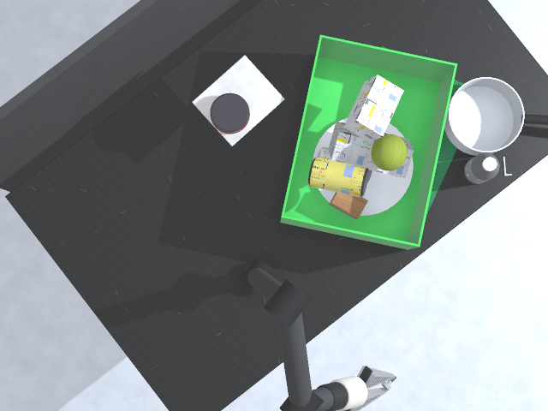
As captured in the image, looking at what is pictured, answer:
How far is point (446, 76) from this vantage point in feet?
8.648

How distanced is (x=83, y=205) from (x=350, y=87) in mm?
675

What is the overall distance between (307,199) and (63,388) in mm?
1067

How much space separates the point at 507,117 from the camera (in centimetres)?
273.1

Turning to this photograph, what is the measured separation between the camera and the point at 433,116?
272.7cm

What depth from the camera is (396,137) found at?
2514mm

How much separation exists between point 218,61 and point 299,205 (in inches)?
15.17

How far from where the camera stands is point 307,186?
2721mm

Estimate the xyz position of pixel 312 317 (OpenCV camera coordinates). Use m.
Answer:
(0.087, 0.256, 2.705)

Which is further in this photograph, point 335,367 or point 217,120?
point 335,367

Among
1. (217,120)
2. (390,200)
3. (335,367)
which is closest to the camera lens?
(217,120)

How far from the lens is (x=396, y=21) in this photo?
2.750m

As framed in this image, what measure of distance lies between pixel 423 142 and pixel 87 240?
80.6 centimetres

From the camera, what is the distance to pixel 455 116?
2731 millimetres

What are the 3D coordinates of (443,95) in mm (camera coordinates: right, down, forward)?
(376, -245, 2624)

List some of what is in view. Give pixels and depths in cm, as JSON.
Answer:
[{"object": "pot", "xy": [486, 116], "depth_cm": 273.1}, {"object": "box", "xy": [373, 109], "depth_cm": 250.3}]

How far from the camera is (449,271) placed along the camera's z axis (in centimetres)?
337.5
